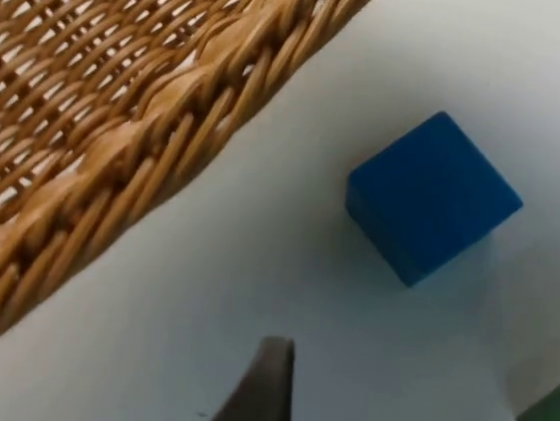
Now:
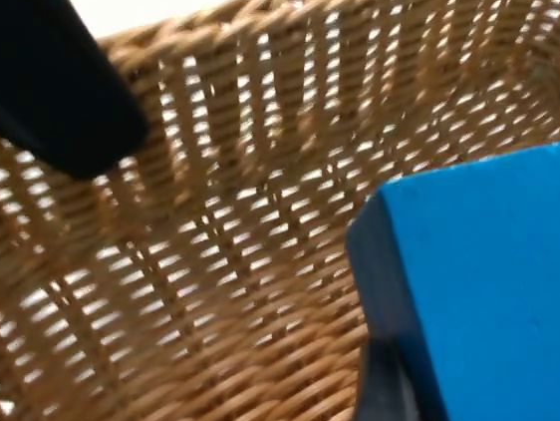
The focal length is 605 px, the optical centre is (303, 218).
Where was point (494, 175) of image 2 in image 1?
moved
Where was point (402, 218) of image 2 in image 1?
moved
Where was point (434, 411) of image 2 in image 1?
on the gripper
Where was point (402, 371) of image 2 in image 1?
on the gripper
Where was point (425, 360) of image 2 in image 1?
on the gripper
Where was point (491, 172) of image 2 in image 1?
moved
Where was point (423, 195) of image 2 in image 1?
moved
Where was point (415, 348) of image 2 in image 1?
on the gripper
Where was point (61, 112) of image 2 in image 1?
out of view
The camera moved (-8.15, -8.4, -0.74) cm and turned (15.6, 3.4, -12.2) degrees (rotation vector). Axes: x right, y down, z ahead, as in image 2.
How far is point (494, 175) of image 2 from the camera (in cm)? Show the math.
Match in image 1: it moved, so can't triangulate
Estimated depth ≈ 9.9 cm
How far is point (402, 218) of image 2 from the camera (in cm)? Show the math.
Match in image 1: it moved, so can't triangulate
Estimated depth ≈ 9.6 cm
